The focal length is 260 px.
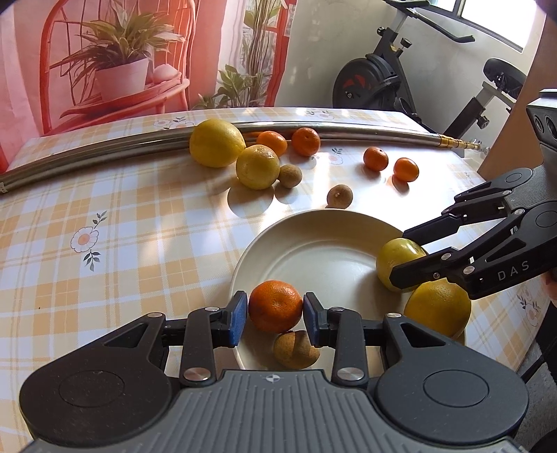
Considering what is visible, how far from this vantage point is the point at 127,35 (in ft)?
1.21

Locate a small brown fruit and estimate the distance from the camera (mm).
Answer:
[296, 350], 136 mm

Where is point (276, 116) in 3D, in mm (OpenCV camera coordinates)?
(5, -207, 420)

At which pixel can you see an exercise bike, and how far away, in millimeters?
(383, 77), 1002 millimeters

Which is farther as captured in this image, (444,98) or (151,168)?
(444,98)

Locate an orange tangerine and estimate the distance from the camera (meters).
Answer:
(275, 300), 0.144 meters

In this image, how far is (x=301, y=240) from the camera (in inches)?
8.82

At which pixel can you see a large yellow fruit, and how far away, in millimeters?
(439, 308), 151 millimeters

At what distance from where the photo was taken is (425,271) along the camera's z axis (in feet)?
0.53

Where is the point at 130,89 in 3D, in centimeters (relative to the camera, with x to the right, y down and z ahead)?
(-33.5, -34.2, 47.0)

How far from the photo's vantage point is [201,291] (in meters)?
0.19

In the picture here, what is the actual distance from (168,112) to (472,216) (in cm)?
71.4

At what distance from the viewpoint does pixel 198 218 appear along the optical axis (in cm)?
23.8

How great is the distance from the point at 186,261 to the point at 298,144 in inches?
8.32

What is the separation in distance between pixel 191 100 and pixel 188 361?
791 millimetres

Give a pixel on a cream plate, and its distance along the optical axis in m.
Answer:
[313,218], 0.226 m

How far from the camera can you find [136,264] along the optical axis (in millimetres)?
194

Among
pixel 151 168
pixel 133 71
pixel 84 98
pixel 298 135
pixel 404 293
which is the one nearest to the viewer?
pixel 404 293

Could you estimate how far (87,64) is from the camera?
34.3 centimetres

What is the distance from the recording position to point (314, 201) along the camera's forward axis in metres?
0.28

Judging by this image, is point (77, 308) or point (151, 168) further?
point (151, 168)

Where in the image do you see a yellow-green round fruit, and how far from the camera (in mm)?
(397, 260), 191 mm

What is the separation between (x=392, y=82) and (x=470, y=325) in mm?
1157
